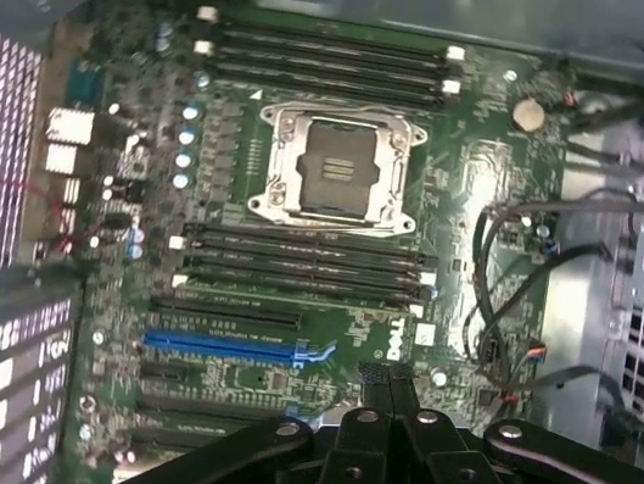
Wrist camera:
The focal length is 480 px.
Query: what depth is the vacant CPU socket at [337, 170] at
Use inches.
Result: 11.7 inches
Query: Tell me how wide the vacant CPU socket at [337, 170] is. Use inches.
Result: 2.0 inches
